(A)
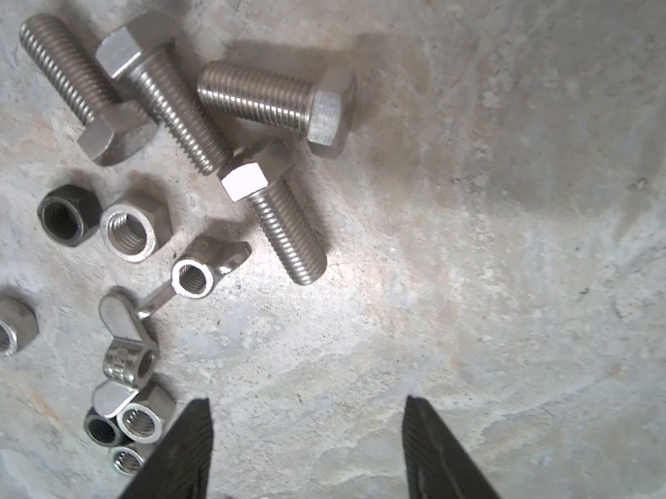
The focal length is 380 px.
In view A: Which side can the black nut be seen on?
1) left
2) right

1

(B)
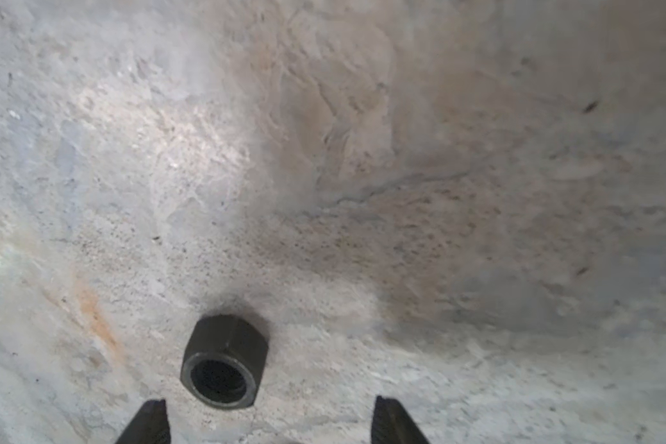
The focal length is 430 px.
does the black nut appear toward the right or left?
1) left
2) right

1

